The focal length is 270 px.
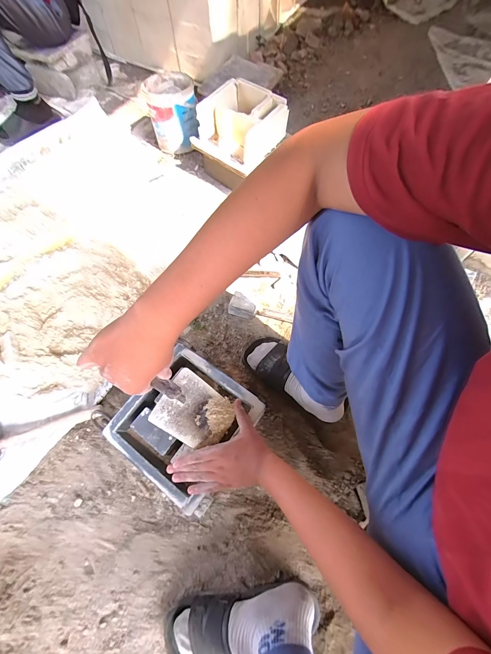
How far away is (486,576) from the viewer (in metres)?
0.21

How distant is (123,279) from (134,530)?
2.092 ft

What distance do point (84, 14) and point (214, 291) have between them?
1463 millimetres

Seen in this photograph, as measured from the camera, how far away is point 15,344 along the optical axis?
0.70 meters

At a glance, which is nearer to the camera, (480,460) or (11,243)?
(480,460)

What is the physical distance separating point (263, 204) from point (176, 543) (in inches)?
27.01

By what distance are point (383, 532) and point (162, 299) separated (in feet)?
1.35

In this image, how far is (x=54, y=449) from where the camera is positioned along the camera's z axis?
2.149 ft

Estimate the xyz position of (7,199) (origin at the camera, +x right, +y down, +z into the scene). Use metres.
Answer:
(-0.786, -0.420, 0.908)

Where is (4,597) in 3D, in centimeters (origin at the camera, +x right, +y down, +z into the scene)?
(-48.0, 53.9, 54.7)

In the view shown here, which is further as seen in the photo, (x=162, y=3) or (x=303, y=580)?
(x=162, y=3)

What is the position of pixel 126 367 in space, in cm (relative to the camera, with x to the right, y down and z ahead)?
(-13.8, 4.7, 31.9)

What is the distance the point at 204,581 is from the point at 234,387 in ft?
1.30

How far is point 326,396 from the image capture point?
1.769 ft

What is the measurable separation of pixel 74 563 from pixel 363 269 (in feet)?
2.57

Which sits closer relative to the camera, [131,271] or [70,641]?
[70,641]

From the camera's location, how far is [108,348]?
0.32 m

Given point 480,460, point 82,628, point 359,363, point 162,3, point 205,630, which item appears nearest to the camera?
point 480,460

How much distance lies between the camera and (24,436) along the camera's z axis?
63.9 cm

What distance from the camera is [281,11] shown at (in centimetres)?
131.6

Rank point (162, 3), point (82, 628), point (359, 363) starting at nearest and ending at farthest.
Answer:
point (359, 363)
point (82, 628)
point (162, 3)

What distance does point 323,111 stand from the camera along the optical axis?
1.13m

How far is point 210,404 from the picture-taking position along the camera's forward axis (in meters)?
0.54
